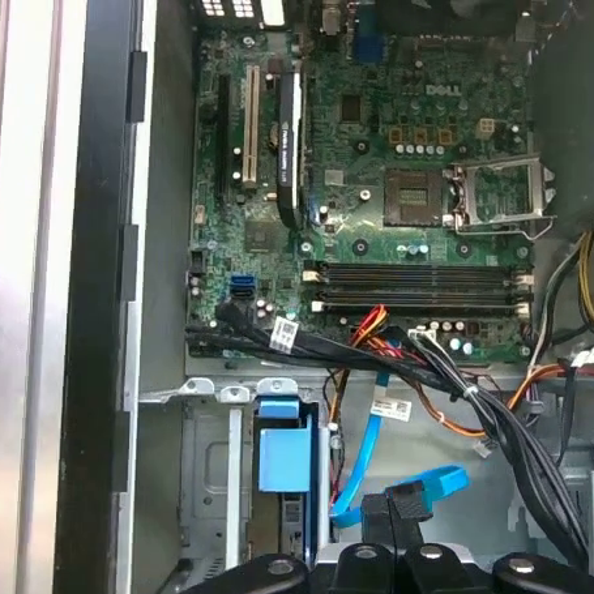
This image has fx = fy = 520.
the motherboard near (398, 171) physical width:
9.6 inches
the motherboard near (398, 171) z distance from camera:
14.8 inches
